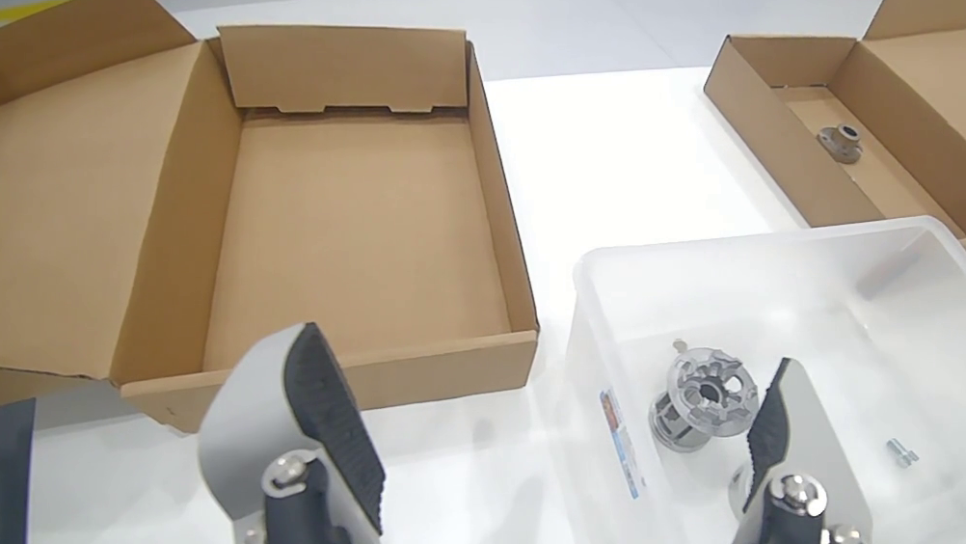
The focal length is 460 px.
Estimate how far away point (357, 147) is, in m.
0.411
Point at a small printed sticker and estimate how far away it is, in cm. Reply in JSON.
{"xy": [622, 443], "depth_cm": 23.7}
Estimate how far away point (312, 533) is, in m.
0.075
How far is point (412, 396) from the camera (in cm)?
29.5
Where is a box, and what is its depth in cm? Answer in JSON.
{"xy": [137, 199], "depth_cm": 28.1}
